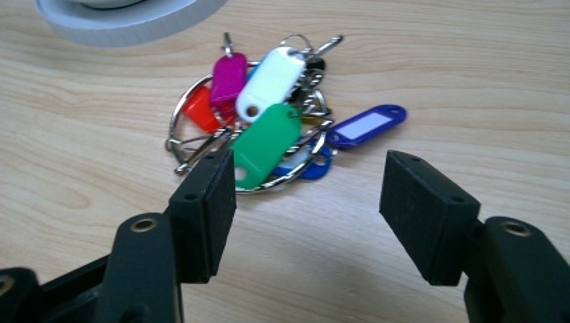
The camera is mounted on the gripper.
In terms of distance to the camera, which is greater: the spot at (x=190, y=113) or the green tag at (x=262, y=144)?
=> The spot at (x=190, y=113)
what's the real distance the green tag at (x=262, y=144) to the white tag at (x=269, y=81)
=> 0.036 m
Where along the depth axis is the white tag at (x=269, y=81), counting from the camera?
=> 0.152 m
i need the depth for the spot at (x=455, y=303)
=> 0.116 m
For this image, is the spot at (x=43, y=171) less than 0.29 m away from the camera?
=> Yes
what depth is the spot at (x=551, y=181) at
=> 0.140 m
